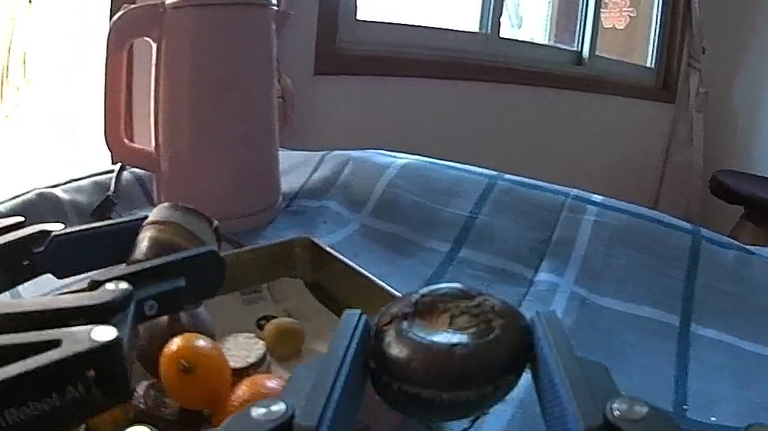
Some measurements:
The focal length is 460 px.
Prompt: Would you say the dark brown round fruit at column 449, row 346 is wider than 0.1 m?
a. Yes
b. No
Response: b. No

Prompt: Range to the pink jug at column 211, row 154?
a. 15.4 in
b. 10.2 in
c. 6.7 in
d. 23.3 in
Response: a. 15.4 in

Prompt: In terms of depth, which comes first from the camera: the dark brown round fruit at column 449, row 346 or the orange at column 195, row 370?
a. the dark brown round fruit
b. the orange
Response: a. the dark brown round fruit

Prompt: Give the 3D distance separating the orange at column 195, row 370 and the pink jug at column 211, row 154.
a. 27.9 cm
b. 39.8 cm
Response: a. 27.9 cm

